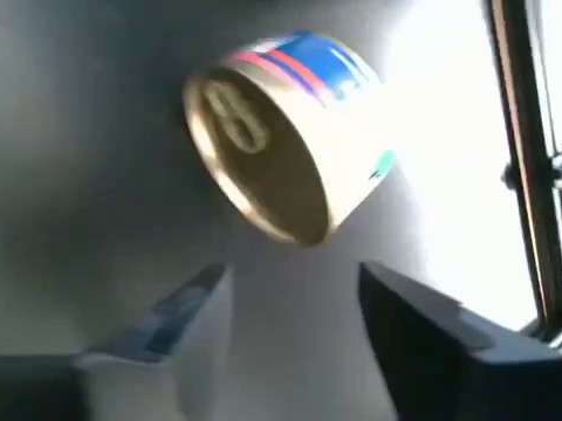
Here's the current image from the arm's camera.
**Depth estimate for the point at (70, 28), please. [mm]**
163 mm

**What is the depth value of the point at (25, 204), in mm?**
158 mm

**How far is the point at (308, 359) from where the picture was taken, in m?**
0.236 m

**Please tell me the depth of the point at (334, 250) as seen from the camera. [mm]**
242 mm

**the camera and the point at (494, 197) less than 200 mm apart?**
No

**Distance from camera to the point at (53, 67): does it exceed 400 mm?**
No

